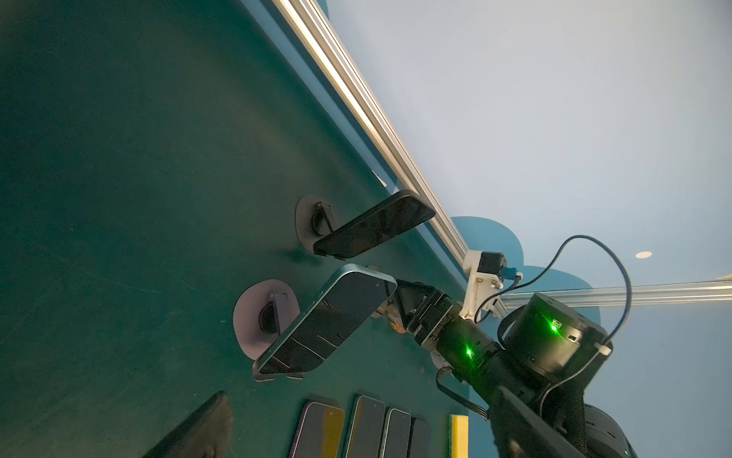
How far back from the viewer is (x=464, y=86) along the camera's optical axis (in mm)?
358

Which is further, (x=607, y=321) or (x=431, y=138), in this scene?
(x=607, y=321)

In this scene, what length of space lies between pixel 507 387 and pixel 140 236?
0.357 m

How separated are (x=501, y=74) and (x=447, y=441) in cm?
67.0

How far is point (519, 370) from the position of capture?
0.800ft

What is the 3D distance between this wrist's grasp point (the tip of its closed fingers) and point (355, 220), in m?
0.204

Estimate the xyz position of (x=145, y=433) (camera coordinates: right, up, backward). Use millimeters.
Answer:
(-171, -132, -202)

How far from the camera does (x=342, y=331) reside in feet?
0.804

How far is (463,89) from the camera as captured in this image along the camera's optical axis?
0.362 metres

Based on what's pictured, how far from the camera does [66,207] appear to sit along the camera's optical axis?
0.613ft

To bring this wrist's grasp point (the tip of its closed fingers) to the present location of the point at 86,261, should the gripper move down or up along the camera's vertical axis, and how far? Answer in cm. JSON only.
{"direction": "up", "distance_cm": 4.7}

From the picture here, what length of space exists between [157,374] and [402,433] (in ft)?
1.320

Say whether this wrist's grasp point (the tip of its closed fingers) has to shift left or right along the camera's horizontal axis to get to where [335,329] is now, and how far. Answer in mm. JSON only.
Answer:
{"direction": "left", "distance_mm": 22}

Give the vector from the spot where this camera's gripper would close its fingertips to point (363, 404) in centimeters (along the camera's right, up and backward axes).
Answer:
(0.6, -16.5, -30.0)

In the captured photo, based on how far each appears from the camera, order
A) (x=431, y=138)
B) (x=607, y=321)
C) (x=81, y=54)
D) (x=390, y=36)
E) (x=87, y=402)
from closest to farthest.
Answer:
(x=87, y=402)
(x=81, y=54)
(x=390, y=36)
(x=431, y=138)
(x=607, y=321)

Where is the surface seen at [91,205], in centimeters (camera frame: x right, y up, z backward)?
(-20.7, 3.5, -19.7)

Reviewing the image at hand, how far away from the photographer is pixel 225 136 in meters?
0.285

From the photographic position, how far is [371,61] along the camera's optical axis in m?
0.357

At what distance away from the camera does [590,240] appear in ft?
1.778

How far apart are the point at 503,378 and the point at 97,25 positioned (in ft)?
1.529

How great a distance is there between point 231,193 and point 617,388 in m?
0.871

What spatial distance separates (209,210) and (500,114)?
16.07 inches

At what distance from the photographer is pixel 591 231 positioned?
0.521m

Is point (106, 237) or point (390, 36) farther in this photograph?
point (390, 36)

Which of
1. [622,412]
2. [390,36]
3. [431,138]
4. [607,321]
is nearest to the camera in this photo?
[390,36]

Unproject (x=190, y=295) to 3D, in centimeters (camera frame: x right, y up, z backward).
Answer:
(-15.8, -3.6, -23.9)

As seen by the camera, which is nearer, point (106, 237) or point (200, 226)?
point (106, 237)
